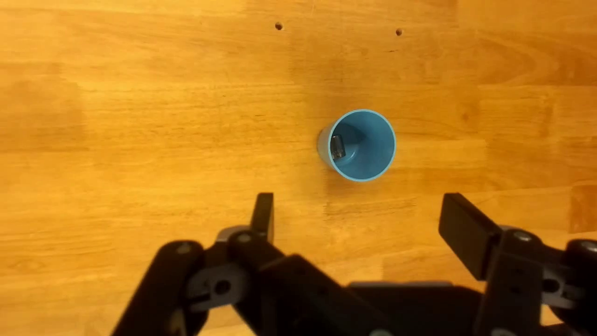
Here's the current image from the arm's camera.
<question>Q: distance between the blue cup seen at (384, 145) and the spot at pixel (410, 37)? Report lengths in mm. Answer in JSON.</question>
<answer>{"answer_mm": 166}</answer>
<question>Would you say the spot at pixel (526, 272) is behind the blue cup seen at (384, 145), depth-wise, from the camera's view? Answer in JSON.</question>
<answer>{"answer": false}</answer>
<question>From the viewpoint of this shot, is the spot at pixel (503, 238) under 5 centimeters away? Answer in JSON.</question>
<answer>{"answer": false}</answer>
